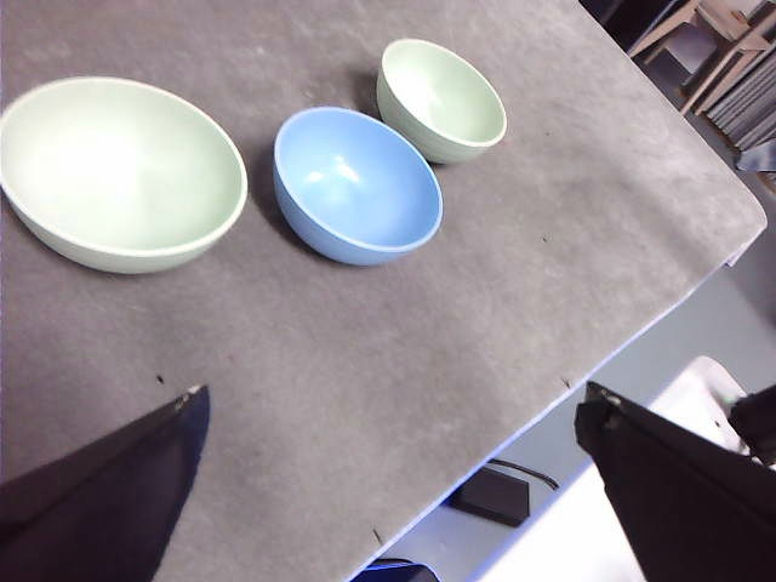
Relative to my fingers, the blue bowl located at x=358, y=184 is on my left.
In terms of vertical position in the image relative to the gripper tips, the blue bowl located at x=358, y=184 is further up.
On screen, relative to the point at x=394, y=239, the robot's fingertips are lower.
